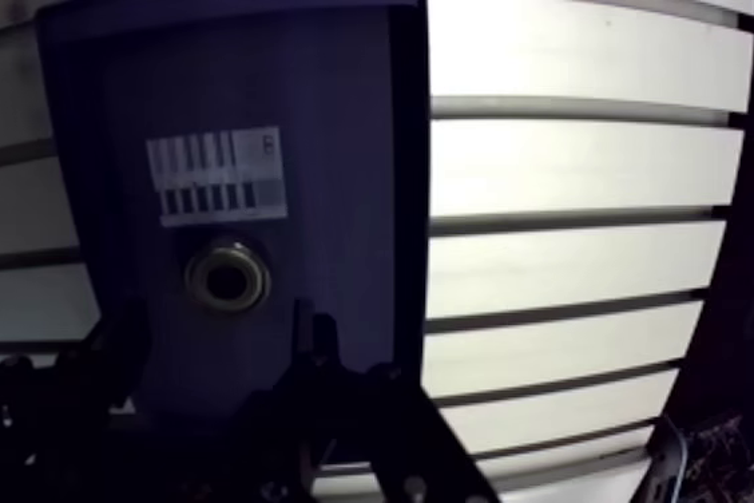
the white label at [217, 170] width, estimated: 3.5 centimetres
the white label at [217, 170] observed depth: 18.7 centimetres
